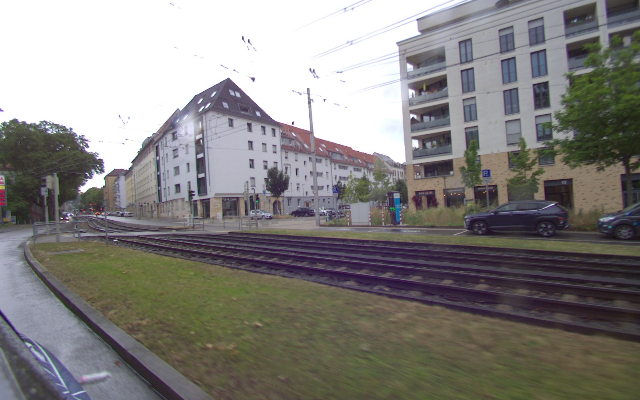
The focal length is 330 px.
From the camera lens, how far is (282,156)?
209 feet

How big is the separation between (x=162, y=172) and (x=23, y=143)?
25696mm

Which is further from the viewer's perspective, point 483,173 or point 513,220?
point 483,173

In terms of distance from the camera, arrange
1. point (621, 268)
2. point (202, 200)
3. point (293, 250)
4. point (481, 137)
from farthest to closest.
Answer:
point (202, 200)
point (481, 137)
point (293, 250)
point (621, 268)

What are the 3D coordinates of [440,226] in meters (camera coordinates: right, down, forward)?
(7.88, 1.69, 20.95)

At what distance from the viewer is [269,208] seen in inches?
2109

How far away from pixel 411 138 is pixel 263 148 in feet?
100

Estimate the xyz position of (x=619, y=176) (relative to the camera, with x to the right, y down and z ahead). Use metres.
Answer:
(25.10, -1.76, 27.40)

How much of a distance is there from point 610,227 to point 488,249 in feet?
23.2

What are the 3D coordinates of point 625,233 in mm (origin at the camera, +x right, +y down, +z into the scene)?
(12047, 1311, 12887)

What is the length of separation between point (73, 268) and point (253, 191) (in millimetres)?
48745

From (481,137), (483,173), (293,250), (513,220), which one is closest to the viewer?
(293,250)

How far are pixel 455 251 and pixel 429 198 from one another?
26285 millimetres

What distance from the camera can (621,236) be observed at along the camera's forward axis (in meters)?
13.0

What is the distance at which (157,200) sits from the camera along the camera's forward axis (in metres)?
70.9

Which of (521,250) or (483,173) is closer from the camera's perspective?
(521,250)

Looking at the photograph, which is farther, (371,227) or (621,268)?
(371,227)

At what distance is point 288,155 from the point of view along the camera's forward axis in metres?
65.3

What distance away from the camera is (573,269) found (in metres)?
7.97

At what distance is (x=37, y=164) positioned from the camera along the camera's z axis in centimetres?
6379

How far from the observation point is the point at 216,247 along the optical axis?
1401 centimetres

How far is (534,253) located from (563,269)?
1139 mm

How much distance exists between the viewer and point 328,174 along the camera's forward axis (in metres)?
78.4
